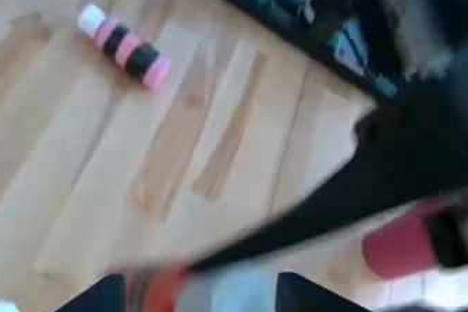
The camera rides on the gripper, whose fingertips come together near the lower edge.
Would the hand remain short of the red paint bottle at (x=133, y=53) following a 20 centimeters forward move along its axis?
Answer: Yes
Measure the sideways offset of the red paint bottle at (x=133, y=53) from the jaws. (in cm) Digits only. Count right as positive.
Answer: -4.6
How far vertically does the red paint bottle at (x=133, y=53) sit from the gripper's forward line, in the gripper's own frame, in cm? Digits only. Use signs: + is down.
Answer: -5.1
